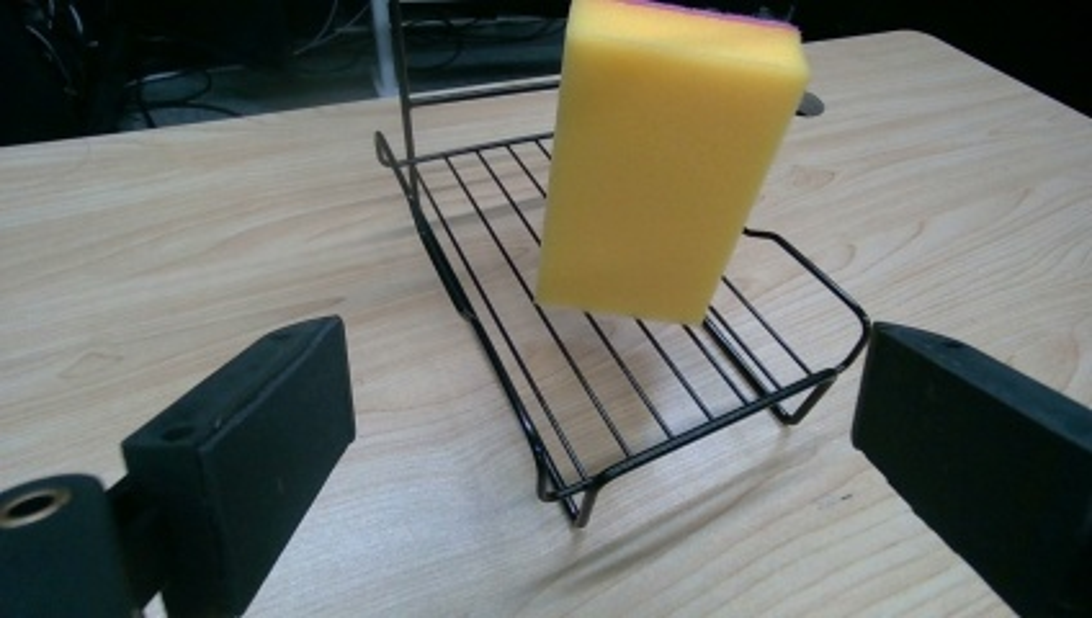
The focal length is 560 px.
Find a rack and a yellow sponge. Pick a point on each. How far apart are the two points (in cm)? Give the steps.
Rack: pixel (624, 387), depth ≈ 25.3 cm
Yellow sponge: pixel (683, 78), depth ≈ 15.7 cm
Offset in the image plane ≈ 10.0 cm
Depth offset = 25.3 - 15.7 = 9.6 cm
Straight-line distance = sqrt(offset in the image plane^2 + depth offset^2) = sqrt(10.0^2 + 9.6^2) = 13.9 cm
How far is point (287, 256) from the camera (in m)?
0.283
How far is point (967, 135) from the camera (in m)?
0.444
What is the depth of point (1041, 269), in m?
0.338
